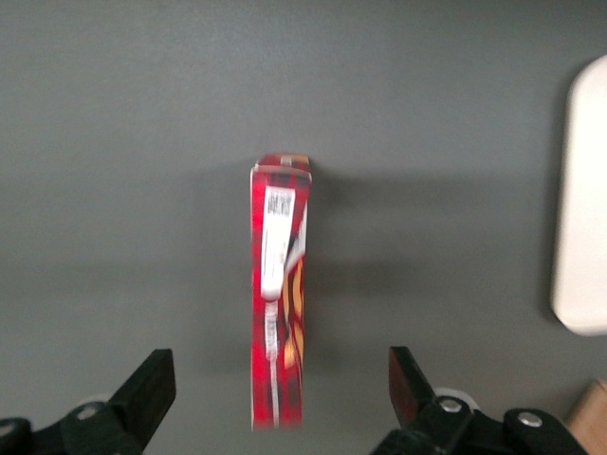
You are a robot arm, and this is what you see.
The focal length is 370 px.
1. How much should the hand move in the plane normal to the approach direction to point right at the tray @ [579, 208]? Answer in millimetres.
Shift 277 mm right and 44 mm up.
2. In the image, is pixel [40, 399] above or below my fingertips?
In the image, pixel [40, 399] is below the fingertips.
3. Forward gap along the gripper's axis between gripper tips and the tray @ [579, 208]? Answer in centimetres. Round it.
Looks like 20 cm.
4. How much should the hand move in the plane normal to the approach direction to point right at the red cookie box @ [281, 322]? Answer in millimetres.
You'd move 5 mm left and 31 mm down.
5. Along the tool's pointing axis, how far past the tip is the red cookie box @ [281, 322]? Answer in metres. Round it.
Roughly 0.10 m.
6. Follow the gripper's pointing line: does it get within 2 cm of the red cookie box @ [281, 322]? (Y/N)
N
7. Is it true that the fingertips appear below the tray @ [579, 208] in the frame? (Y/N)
Y.
